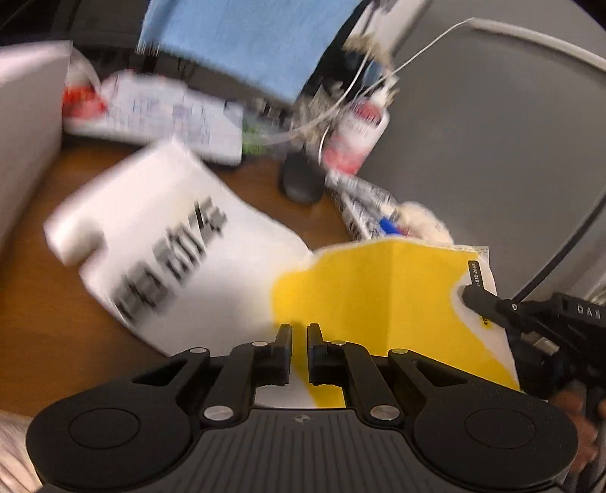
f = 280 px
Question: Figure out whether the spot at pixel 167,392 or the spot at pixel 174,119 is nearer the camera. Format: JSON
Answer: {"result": "spot at pixel 167,392"}

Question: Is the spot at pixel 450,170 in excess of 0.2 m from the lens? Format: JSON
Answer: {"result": true}

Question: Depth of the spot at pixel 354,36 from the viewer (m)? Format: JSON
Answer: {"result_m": 0.400}

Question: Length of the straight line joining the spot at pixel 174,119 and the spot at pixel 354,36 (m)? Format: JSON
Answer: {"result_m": 0.387}

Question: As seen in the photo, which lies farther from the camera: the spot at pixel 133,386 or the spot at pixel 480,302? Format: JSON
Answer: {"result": "spot at pixel 480,302"}

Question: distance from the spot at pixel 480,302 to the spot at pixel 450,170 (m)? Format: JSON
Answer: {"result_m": 0.283}

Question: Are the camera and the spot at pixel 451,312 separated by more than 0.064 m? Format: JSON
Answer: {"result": true}

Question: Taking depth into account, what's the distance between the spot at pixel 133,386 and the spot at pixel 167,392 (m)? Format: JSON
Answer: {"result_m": 0.011}

